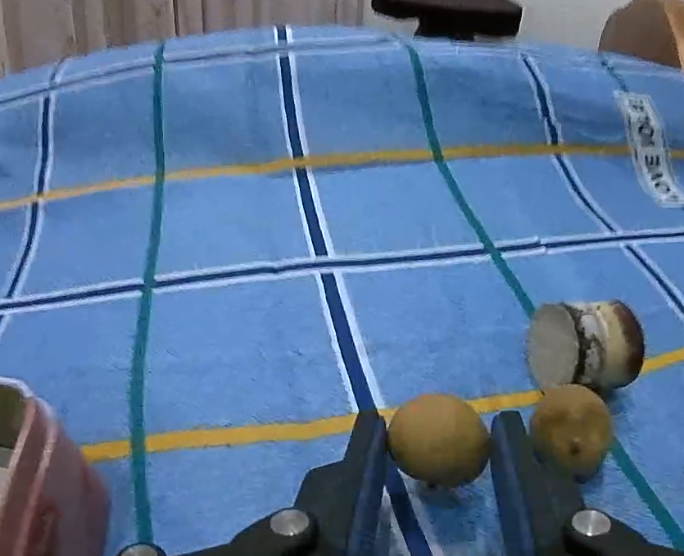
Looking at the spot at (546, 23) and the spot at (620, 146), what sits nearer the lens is the spot at (620, 146).
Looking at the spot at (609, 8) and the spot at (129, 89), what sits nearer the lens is the spot at (129, 89).
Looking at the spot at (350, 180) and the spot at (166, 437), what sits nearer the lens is the spot at (166, 437).
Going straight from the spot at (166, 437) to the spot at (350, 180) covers sixteen centimetres.
